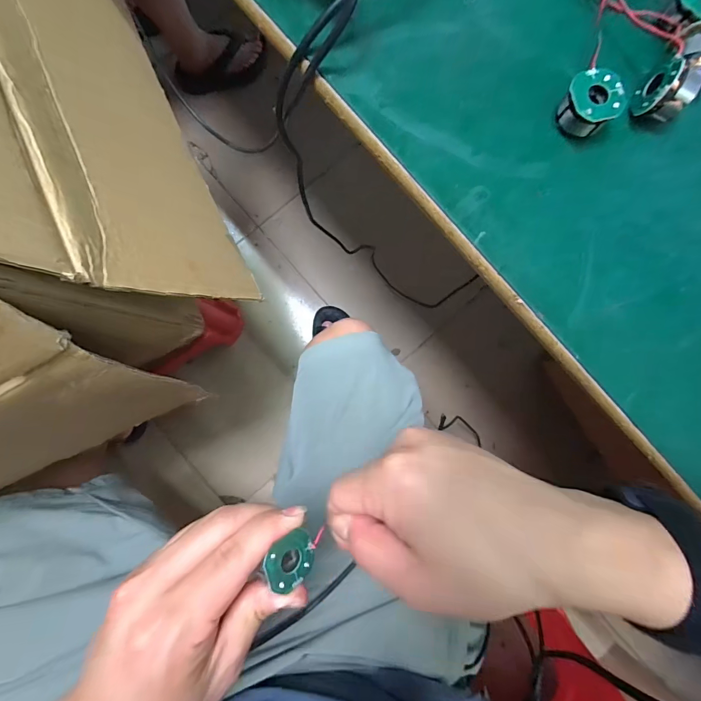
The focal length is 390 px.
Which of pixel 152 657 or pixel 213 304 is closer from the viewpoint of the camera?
pixel 152 657

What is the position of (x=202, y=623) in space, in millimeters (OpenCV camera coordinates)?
(-67, 124, 179)

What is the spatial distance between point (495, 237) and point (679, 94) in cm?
12.8

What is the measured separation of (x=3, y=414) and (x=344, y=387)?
283 mm

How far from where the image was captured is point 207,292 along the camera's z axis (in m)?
0.360

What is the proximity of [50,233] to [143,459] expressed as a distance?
33.00 inches

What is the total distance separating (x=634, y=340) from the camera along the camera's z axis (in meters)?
0.229

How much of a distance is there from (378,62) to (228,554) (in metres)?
0.295

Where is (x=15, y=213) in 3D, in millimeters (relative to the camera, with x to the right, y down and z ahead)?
(-189, -78, 220)

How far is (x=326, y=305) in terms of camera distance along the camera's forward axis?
3.247 feet

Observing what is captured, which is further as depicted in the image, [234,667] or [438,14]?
[438,14]

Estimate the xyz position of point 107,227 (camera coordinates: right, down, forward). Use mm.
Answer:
(-179, -91, 288)

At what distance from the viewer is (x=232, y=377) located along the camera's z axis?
3.261 ft

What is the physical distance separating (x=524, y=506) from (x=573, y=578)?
0.031 metres

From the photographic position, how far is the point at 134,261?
0.299 metres

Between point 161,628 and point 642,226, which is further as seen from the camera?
point 642,226

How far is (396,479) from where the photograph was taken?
18.1cm

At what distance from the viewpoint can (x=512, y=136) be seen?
0.776 feet

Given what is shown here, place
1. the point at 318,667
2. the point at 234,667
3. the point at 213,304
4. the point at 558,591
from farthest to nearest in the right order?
1. the point at 213,304
2. the point at 318,667
3. the point at 234,667
4. the point at 558,591

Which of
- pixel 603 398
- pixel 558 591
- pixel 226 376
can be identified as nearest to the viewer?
pixel 558 591

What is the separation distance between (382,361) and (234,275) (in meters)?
0.187

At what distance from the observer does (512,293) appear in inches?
9.08

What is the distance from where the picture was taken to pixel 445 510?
0.561 feet
